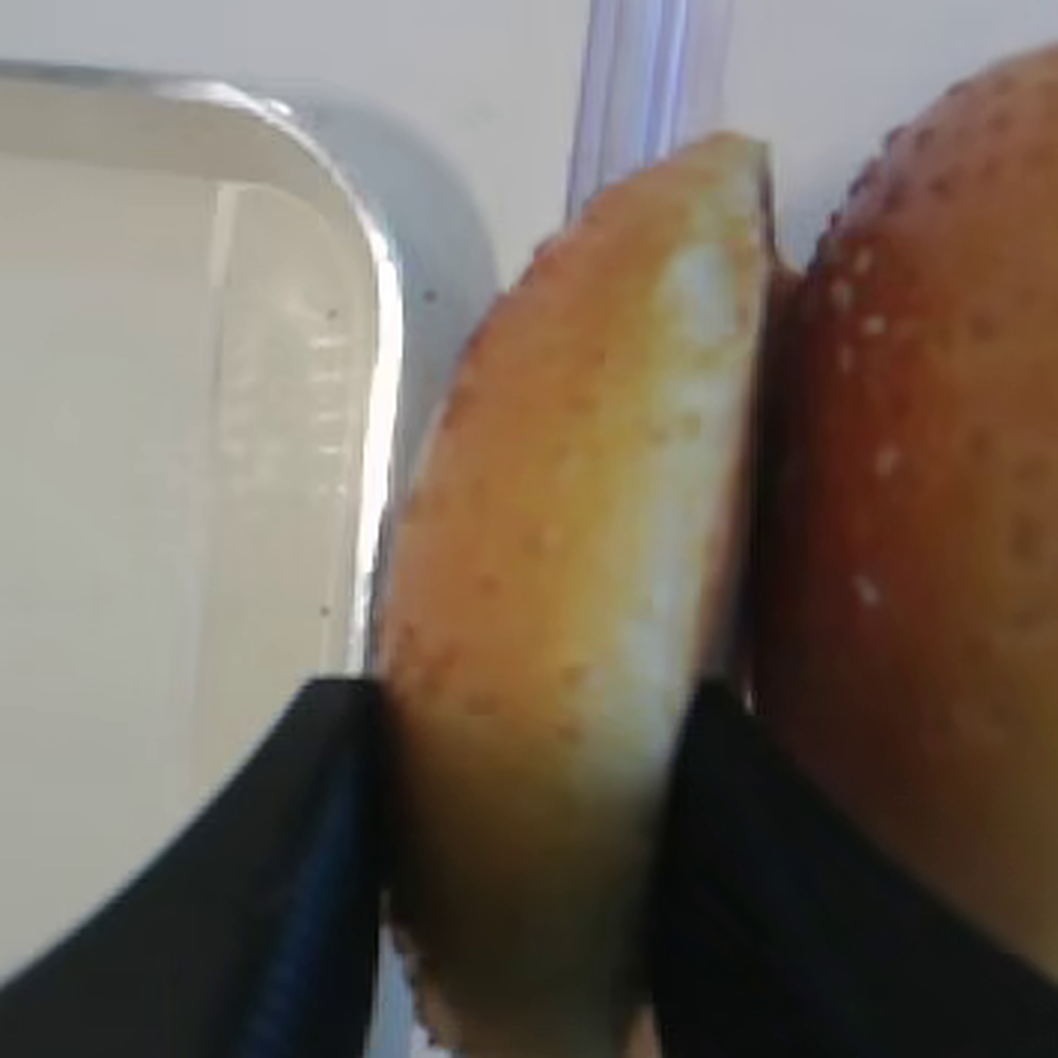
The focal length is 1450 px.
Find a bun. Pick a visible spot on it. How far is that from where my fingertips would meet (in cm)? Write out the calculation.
Where the fingertips would meet: at (513, 777), depth ≈ 12.2 cm
Bun: at (573, 517), depth ≈ 9.9 cm
Forward = object depth - fingertip depth = 9.9 - 12.2 = -2.3 cm
Right of the fingertips ≈ 0.4 cm
Down from the fingertips ≈ -2.3 cm
Straight-line distance = √(forward² + right² + down²) = √((-2.3)² + 0.4² + (-2.3)²) = 3.3 cm
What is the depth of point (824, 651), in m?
0.113
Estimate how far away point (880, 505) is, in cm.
10.9
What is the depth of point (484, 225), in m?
0.204
